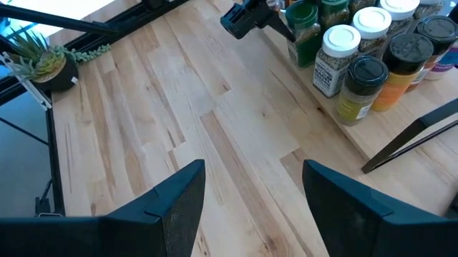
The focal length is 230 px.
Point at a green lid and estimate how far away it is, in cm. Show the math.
Location: (301, 11)
Edges: (285, 15), (317, 15)
Apparent size = 317 − 285 = 32 px
Real size ≈ 4.3 cm
Distance from the camera = focal length × real size / apparent size = 230 × 4.3 / 32 = 30.9 cm
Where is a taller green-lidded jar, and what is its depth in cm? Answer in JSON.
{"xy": [304, 26], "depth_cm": 33.3}
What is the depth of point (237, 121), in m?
0.45
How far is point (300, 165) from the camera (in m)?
0.39
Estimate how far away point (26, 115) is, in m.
0.60
